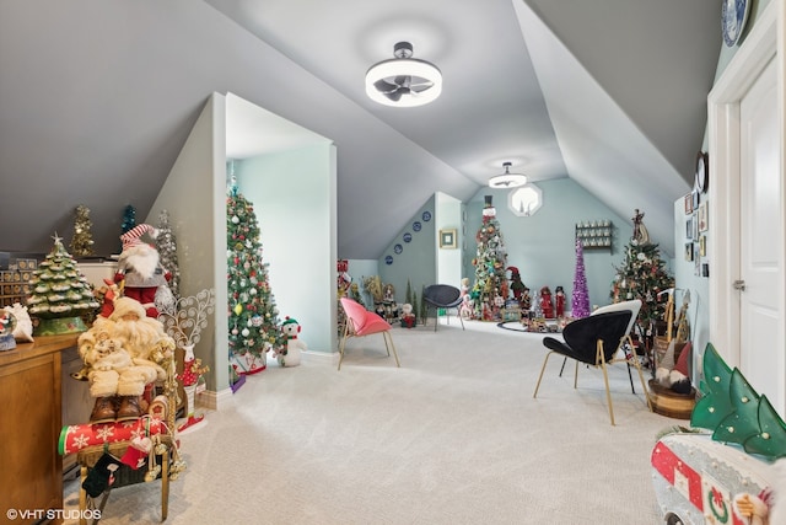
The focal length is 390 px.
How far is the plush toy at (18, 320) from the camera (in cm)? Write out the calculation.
Opposite edges: (14, 303), (28, 342)
Physical size ≈ 19.7 cm
Size in the image = √((28 − 14)² + (342 − 303)²) = 41 px
Depth = focal length × physical size ÷ size in the image = 390 × 19.7 ÷ 41 = 187.4 cm
